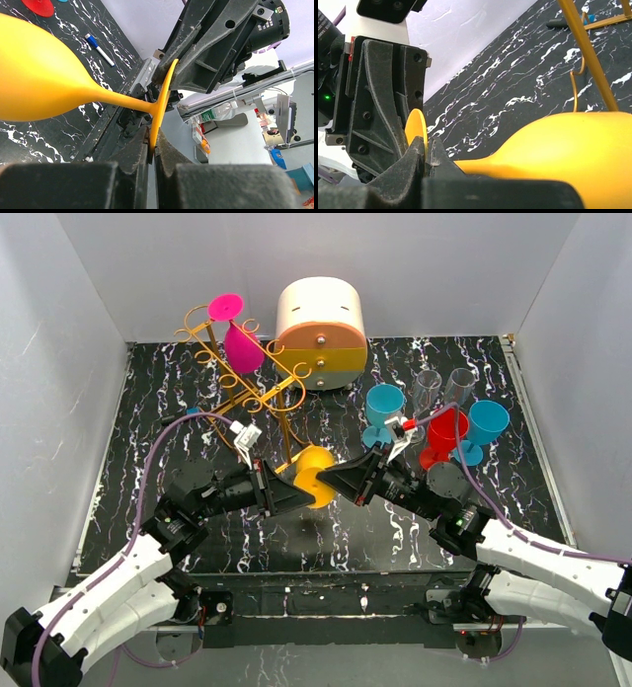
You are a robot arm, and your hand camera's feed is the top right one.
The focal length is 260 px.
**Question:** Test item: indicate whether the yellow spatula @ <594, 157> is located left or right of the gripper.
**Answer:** right

